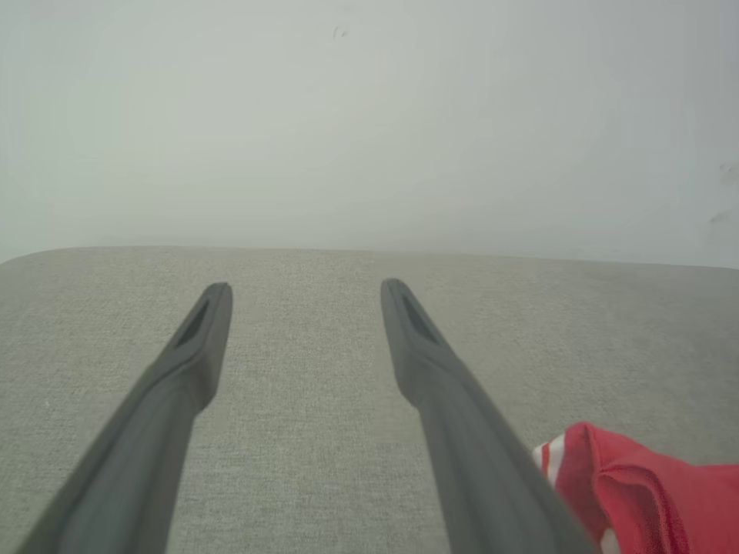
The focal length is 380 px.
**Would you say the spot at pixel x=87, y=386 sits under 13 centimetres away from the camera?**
No

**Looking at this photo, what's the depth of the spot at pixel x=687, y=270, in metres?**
0.533 metres

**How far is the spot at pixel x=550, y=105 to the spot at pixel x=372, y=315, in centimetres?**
48.1 centimetres

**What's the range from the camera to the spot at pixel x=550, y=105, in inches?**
23.7 inches

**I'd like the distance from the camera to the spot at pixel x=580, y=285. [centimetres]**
45.1 centimetres

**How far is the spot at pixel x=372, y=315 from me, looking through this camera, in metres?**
0.348 metres

